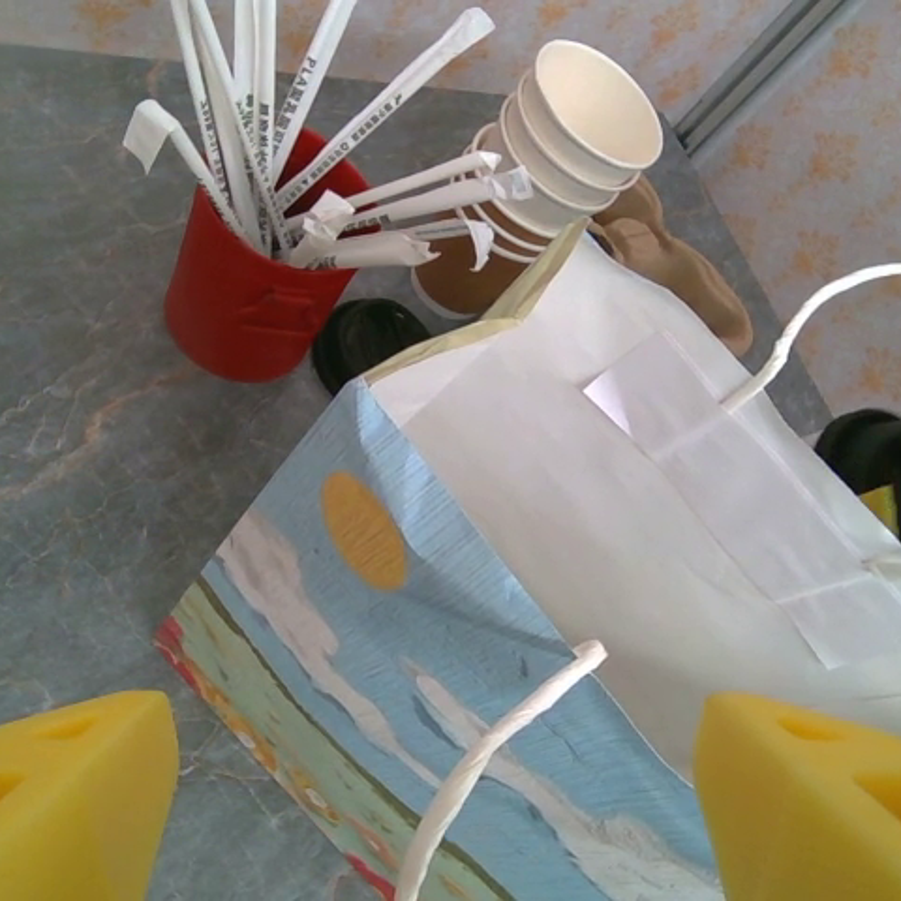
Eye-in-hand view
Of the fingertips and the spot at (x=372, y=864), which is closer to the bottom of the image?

The spot at (x=372, y=864)

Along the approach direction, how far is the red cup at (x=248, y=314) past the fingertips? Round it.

30 cm

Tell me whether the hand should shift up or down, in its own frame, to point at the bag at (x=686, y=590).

Down

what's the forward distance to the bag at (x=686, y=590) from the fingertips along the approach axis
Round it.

14 cm

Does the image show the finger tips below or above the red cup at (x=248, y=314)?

Below

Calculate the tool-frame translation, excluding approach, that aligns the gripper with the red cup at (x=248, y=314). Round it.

Left by 10 cm, down by 3 cm

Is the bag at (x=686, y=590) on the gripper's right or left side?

Right

